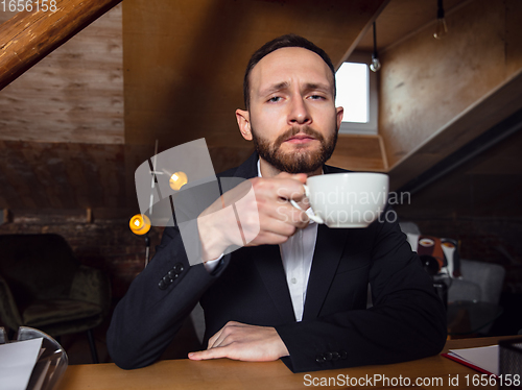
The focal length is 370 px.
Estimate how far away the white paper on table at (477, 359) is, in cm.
72.4
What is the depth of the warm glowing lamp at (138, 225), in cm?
272.4
